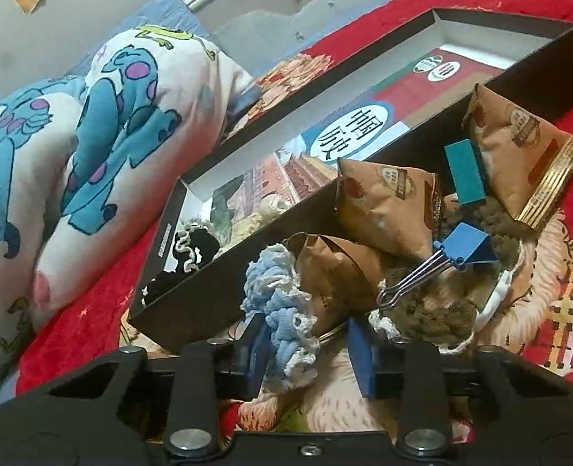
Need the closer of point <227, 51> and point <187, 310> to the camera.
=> Point <187, 310>
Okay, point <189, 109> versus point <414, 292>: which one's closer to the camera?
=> Point <414, 292>
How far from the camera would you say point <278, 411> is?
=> ~0.163 m
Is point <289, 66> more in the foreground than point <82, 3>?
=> Yep
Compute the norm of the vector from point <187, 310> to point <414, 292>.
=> ~0.141 m
